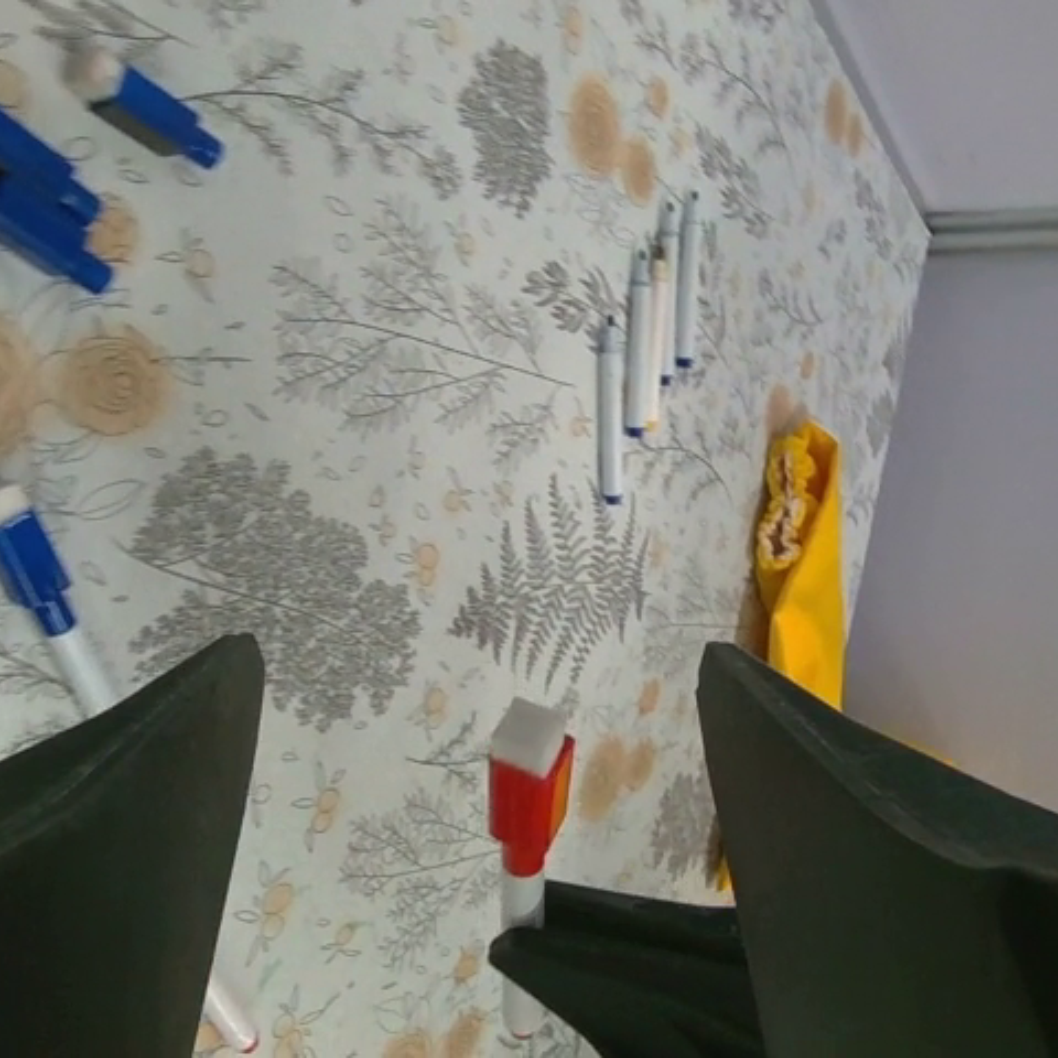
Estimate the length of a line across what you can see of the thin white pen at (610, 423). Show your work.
True size: about 8.7 cm
Edges: (610, 316), (610, 503)
Size in pixels = 503 - 316 = 187 px
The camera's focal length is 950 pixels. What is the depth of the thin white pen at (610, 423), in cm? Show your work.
Distance = focal length * true size / size in pixels = 950 * 8.7 / 187 = 44.2 cm
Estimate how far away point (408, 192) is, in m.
0.327
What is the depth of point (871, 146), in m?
0.675
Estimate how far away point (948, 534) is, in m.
0.818
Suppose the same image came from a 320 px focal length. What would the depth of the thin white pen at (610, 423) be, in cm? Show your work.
Distance = focal length * true size / size in pixels = 320 * 8.7 / 187 = 14.9 cm
